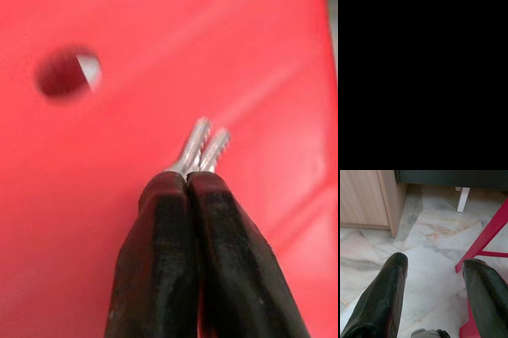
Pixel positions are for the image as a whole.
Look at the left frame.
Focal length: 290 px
Q1. What's the depth of pixel (199, 147) in this frame, in cm? A rough figure will do. Say it as you would aloud.
A1. Twelve centimetres.

Q2. Pixel (226, 134) closer than 30 centimetres to the lens? Answer yes or no.
A2. Yes.

Q3. Compare the depth of pixel (231, 74) and pixel (205, 203). Which is farther?
A3. Pixel (231, 74).

Q4. What depth does the camera see pixel (210, 97) at, in cm? A rough figure will do. Say it as you would aloud.
A4. Thirteen centimetres.

Q5. does pixel (281, 43) sit further than 6.8 centimetres away from the lens
Answer yes or no.
A5. Yes.

Q6. How far apart are pixel (205, 203) and pixel (281, 43) in real space, point to point, in cm? A rough figure will do. Say it as you would aloud.
A6. Nine centimetres.

Q7. I'd like the distance from the camera to pixel (225, 123). Use cm. A rough figure will do. Say it as you would aloud.
A7. Thirteen centimetres.

